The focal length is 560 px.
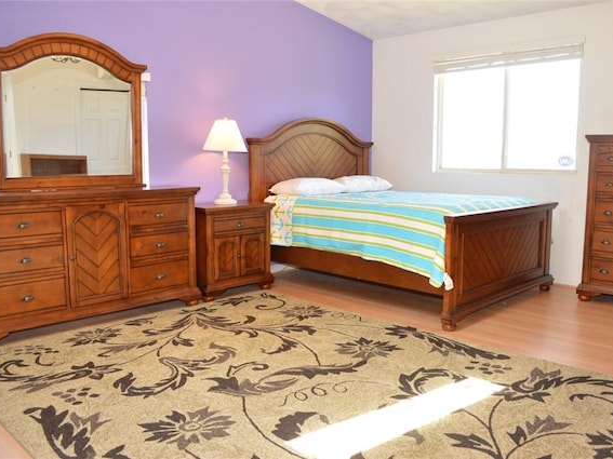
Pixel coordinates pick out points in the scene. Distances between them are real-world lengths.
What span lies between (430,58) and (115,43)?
3076 millimetres

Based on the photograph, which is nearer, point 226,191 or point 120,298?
point 120,298

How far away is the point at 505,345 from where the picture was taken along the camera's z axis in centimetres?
333

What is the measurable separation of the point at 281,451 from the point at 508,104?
13.7ft

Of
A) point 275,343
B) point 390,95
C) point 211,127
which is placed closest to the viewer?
point 275,343

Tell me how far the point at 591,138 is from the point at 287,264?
2642mm

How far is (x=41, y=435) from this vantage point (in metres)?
2.27

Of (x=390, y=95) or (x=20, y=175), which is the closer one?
(x=20, y=175)

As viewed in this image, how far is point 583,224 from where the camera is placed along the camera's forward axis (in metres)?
4.75

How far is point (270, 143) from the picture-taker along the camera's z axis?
5148 millimetres

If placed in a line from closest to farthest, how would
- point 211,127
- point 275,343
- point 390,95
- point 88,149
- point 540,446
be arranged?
1. point 540,446
2. point 275,343
3. point 88,149
4. point 211,127
5. point 390,95

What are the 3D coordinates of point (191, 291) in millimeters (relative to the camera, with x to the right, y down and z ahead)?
(-852, 458, 4198)

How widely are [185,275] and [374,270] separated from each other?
140 cm

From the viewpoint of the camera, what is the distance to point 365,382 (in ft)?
9.06

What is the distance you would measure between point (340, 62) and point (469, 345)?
11.6ft

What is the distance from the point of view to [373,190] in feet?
17.9

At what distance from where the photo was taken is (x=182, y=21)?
14.8 ft

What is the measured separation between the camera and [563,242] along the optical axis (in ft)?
16.0

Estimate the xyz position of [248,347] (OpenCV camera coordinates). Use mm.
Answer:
(-339, 686, 3279)

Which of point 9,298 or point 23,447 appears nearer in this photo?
point 23,447

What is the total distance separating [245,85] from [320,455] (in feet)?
12.0

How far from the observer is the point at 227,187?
4749mm

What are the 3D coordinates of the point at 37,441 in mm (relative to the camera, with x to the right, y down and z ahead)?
(-1057, 832, 2229)
